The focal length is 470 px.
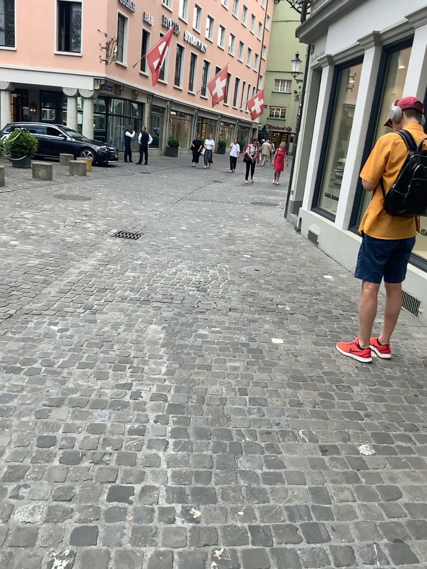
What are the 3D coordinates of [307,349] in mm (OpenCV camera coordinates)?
(662, 497, 3330)

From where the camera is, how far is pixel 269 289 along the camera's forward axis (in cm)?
463

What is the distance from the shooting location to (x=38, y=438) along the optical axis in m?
2.13

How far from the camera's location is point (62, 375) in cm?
270

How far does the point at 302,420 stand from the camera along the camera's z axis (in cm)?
245

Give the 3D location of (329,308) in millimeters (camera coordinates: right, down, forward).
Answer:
(1034, 273, 4207)

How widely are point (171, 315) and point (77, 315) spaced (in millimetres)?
718

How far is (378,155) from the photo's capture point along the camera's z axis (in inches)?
115

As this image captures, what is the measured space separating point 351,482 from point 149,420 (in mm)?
981

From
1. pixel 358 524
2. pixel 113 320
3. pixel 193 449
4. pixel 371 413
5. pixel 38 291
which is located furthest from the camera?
pixel 38 291

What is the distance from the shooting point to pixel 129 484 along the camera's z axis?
191 centimetres

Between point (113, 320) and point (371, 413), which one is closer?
point (371, 413)

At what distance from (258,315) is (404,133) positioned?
177cm

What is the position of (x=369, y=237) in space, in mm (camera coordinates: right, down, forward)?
(1017, -263, 3080)

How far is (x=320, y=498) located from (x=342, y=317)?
2284mm

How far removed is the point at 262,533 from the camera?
5.64 feet

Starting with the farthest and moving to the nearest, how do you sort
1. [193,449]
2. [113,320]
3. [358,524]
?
[113,320]
[193,449]
[358,524]

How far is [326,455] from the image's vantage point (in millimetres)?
2180

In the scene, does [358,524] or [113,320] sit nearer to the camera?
[358,524]

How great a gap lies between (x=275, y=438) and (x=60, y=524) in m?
1.05

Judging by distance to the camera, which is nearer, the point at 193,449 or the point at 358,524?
the point at 358,524

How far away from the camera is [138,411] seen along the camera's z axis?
242cm

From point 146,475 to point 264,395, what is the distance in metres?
0.91
